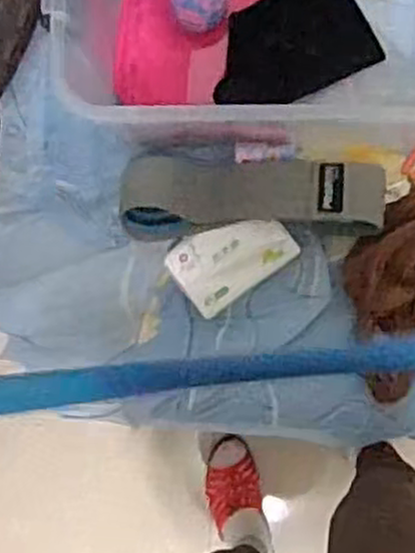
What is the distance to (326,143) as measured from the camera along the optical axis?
986 mm

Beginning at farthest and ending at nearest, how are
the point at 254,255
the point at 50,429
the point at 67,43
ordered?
the point at 50,429
the point at 254,255
the point at 67,43

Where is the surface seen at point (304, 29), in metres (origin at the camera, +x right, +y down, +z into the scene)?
(0.121, -0.307, 0.971)

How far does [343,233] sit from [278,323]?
5.33 inches

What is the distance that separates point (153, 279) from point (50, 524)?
23.26 inches

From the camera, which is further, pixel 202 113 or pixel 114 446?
pixel 114 446

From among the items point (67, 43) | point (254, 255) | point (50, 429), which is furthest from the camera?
point (50, 429)

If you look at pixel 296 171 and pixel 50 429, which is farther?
pixel 50 429

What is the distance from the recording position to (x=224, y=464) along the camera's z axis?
1.318 metres

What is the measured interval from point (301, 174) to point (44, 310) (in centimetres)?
35.8

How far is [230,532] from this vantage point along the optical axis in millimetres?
1276

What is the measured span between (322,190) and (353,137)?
0.379 feet

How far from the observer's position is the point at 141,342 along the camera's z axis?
3.171 feet

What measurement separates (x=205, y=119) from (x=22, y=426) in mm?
665

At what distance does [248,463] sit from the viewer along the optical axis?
4.311ft

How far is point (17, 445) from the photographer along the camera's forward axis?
1.322 meters

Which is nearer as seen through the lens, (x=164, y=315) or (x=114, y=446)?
(x=164, y=315)

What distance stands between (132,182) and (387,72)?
349 millimetres

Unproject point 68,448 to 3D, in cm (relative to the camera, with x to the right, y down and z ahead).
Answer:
(-23.6, 29.2, 135.6)

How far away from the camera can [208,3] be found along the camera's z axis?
3.078 ft

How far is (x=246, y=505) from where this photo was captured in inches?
51.21

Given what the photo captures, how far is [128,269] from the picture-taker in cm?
98.5

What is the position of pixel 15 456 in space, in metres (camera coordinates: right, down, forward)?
(-0.318, 0.297, 1.323)
